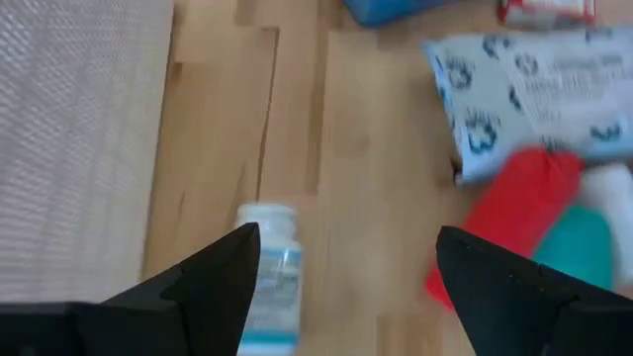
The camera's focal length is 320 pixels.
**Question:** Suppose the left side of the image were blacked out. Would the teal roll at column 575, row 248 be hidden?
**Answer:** no

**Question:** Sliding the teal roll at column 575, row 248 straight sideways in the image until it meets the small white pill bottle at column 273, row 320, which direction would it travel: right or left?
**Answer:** left

